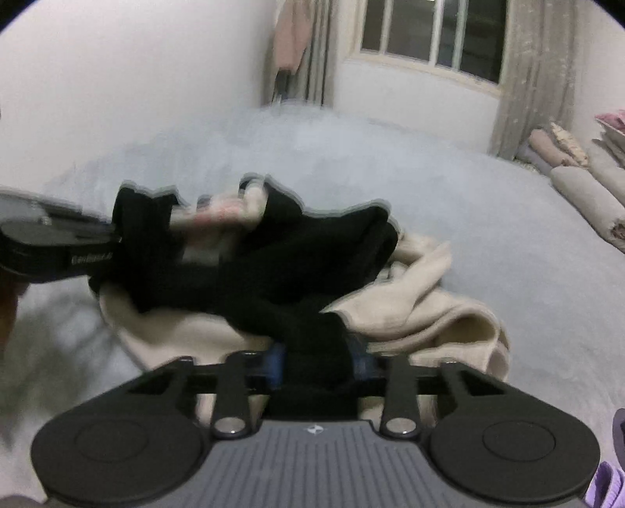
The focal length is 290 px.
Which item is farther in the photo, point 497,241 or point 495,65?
point 495,65

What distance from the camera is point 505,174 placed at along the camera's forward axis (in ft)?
3.223

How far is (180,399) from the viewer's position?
0.066 m

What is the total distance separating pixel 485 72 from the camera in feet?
5.950

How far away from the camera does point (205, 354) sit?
6.29 inches

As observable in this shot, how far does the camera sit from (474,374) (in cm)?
7.7

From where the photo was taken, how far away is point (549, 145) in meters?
1.467

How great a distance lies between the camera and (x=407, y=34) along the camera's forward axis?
1829mm

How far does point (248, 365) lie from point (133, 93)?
1.550 m

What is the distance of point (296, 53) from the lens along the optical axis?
1.783 metres

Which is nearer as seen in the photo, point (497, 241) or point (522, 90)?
point (497, 241)

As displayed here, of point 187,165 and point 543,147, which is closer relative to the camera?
point 187,165

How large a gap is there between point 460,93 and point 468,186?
1.908 meters

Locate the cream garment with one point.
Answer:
(422, 308)

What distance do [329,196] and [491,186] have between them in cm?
60.8

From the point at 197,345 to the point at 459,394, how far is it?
0.480 feet

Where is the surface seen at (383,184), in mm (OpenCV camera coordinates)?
(150, -183, 589)

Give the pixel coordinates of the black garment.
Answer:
[293,266]

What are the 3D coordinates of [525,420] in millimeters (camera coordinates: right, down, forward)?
(50, 36, 49)
